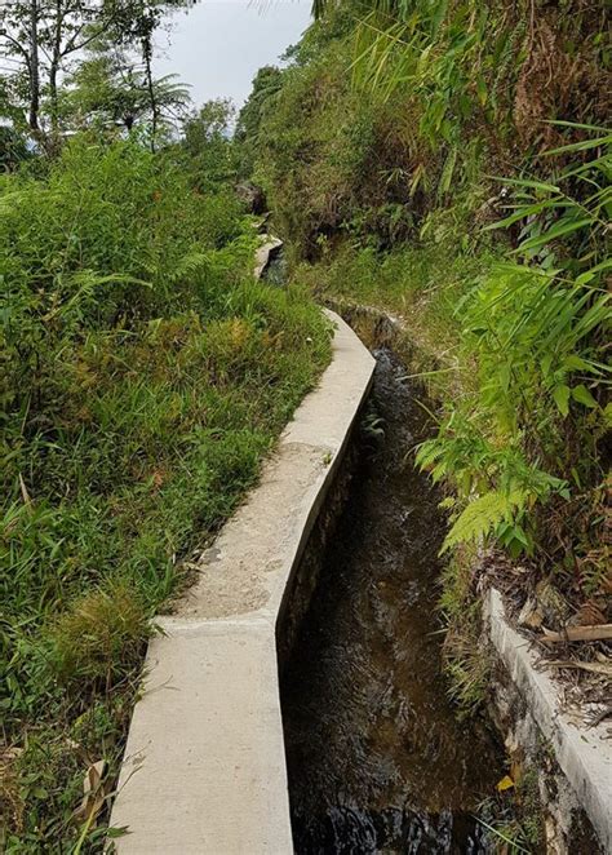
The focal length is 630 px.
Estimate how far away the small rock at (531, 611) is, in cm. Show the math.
Edge pixels: (529, 597), (529, 628)
Actual span ~ 10.0 cm
Span in pixels = 628 - 597 = 31 px
Depth = focal length * actual span / span in pixels = 630 * 10.0 / 31 = 203.2 cm
